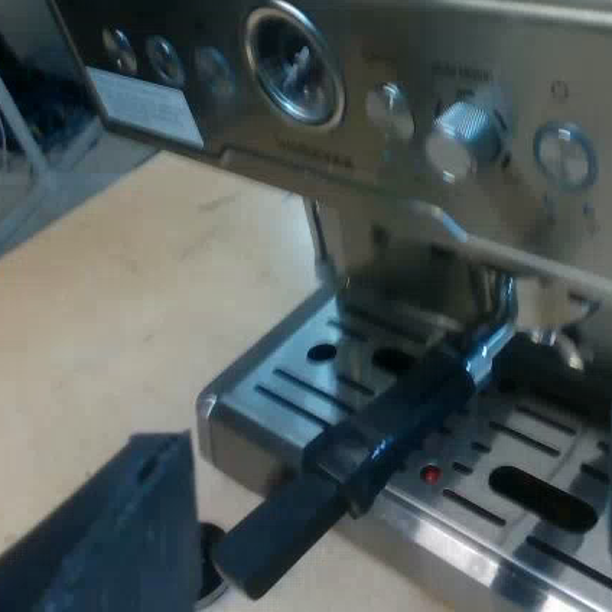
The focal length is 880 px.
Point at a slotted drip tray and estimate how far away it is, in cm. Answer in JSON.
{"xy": [490, 475], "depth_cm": 44.2}
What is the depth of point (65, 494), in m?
0.56
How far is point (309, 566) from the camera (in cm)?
48.5
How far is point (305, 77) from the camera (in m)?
0.29
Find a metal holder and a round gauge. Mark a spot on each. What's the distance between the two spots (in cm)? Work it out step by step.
Metal holder: at (485, 350), depth ≈ 35.9 cm
Round gauge: at (295, 62), depth ≈ 29.2 cm
Gap across the image ≈ 12.3 cm
Depth gap = 35.9 − 29.2 = 6.7 cm
Total distance = √(gap across the image² + depth gap²) = √(12.3² + 6.7²) = 14.0 cm
